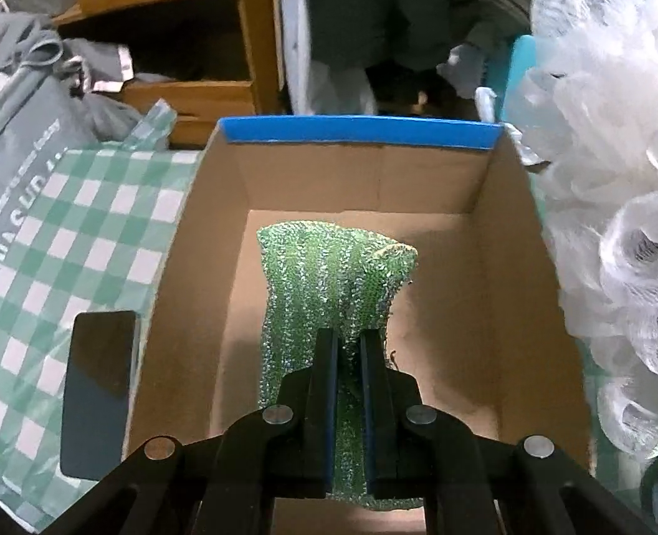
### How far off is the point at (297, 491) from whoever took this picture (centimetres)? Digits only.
6.7

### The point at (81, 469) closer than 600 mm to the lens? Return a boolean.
true

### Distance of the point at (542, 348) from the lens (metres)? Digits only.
0.201

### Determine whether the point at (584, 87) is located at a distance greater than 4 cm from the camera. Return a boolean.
true

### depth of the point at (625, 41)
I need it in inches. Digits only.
2.4

